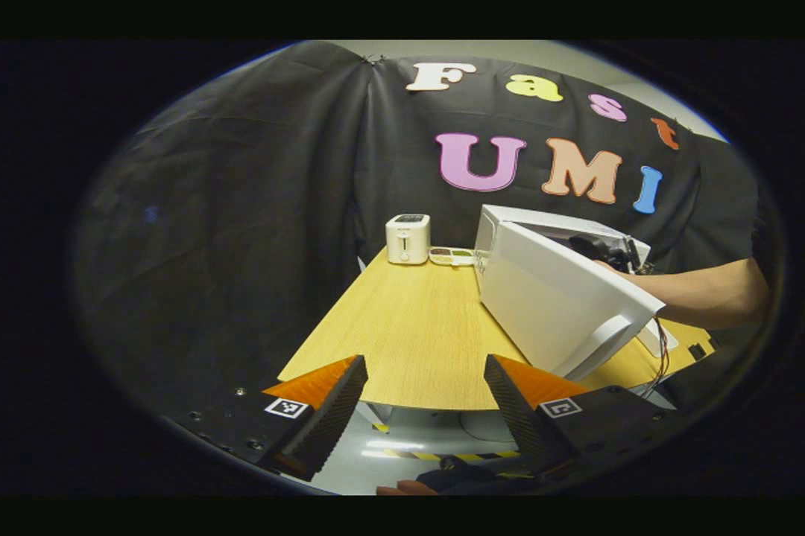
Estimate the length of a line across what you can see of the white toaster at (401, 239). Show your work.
Real span ≈ 13.3 cm
Edge pixels: (386, 239), (430, 239)
Span in pixels = 430 - 386 = 44 px
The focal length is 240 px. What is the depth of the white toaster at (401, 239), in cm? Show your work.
Distance from the camera = focal length * real span / span in pixels = 240 * 13.3 / 44 = 72.5 cm
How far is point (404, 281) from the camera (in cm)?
63.0
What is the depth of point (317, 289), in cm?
77.7
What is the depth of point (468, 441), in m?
0.657
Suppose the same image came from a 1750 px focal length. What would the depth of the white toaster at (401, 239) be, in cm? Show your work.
Distance from the camera = focal length * real span / span in pixels = 1750 * 13.3 / 44 = 529.0 cm
